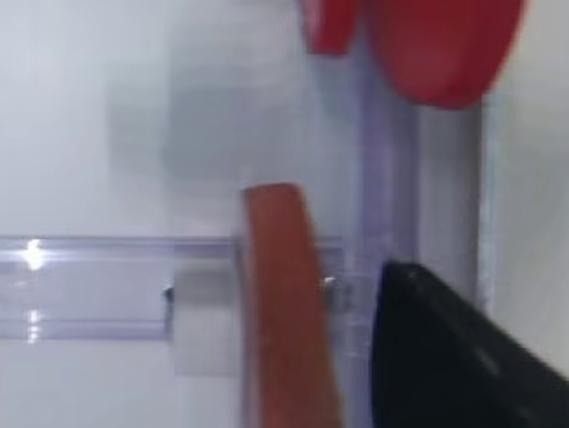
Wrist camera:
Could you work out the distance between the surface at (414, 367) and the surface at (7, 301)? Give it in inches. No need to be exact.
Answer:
8 in.
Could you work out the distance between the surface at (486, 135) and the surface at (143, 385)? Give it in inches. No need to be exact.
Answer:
5 in.
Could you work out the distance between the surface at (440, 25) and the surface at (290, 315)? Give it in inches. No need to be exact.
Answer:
3 in.
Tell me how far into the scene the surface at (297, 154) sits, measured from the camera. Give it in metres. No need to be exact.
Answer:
0.27 m.
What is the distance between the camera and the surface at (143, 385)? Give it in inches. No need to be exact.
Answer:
11 in.
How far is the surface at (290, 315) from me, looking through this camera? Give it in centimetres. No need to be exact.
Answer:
19 cm.
